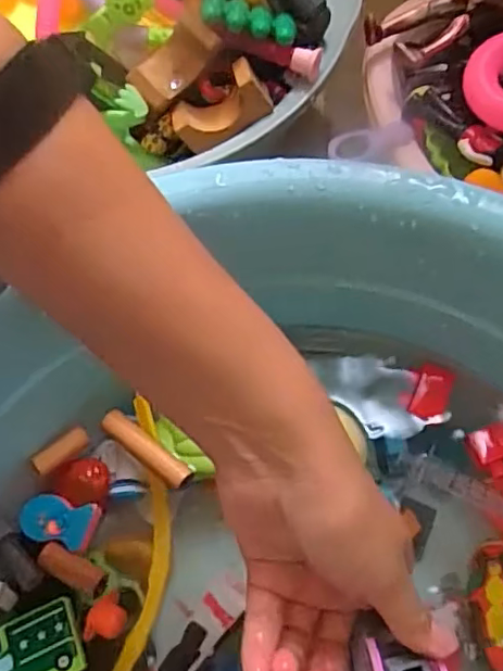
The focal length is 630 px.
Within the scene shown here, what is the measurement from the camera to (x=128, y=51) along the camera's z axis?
1.412ft

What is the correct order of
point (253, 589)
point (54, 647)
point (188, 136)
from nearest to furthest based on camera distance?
point (253, 589)
point (54, 647)
point (188, 136)

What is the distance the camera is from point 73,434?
14.60 inches

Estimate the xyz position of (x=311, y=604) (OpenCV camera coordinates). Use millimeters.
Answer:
(27, 120, 289)

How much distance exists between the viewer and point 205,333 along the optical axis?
0.23 metres

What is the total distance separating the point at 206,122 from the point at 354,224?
0.503ft

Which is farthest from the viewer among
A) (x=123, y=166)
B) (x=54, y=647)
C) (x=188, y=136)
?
(x=188, y=136)

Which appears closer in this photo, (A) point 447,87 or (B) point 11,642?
(B) point 11,642

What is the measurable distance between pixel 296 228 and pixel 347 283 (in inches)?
1.89

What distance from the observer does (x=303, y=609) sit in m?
0.29

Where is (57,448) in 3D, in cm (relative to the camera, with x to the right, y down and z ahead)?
(-10.8, 6.3, 36.7)

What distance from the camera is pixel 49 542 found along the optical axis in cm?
34.7

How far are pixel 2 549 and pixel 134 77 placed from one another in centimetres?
28.4

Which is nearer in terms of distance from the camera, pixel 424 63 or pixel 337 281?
pixel 337 281

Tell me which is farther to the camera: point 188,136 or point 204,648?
point 188,136

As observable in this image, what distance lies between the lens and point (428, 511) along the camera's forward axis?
0.39m

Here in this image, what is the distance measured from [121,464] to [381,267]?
0.19 metres

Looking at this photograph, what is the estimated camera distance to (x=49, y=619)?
1.087ft

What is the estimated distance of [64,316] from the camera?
0.23 metres

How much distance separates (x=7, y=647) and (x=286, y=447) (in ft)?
0.65

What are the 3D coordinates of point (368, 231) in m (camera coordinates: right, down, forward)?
(0.060, -0.053, 0.319)

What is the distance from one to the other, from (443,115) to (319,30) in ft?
0.34

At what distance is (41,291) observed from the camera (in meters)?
0.23
